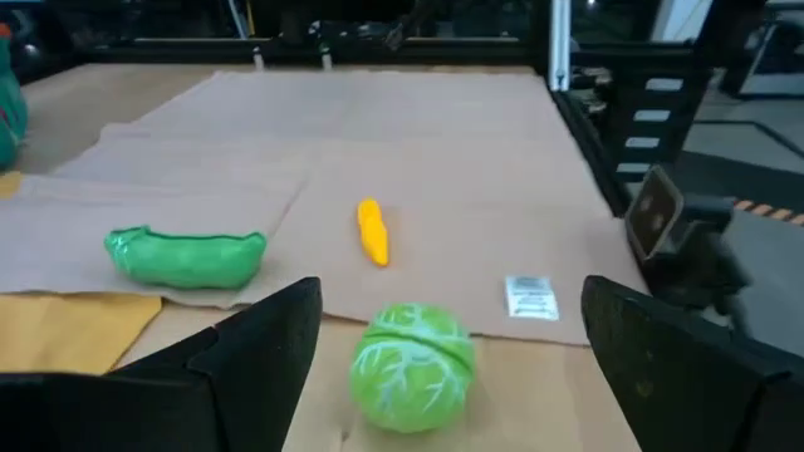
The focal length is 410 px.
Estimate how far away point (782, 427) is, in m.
0.052
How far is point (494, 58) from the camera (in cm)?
58.4
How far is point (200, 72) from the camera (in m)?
0.596
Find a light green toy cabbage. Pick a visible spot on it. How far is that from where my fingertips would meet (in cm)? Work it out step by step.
Where the fingertips would meet: pixel (443, 301), depth ~ 11.0 cm
Light green toy cabbage: pixel (411, 374), depth ~ 14.3 cm
Ahead = object depth - fingertip depth = 14.3 - 11.0 = 3.3 cm
Right of the fingertips ~ -0.8 cm
Down from the fingertips ~ 3.2 cm
Total distance = sqrt(ahead**2 + right**2 + down**2) = sqrt(3.3**2 + (-0.8)**2 + 3.2**2) = 4.7 cm
